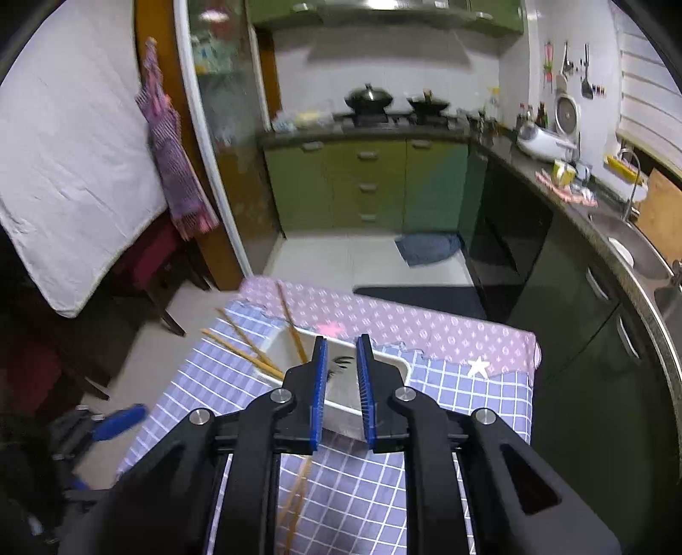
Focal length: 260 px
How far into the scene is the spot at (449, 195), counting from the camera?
The camera is 1.561 meters from the spot at (449, 195).
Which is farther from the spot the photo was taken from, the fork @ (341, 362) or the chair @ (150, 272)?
The more distant is the chair.
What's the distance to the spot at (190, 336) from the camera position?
That's 1.369 meters.
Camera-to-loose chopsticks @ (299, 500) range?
Looks like 0.251 meters.
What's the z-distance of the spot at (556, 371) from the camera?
Maybe 0.613 meters.
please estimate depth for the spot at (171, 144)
Approximately 0.843 meters.
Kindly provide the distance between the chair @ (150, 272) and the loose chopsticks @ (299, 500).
roughly 1.329 meters
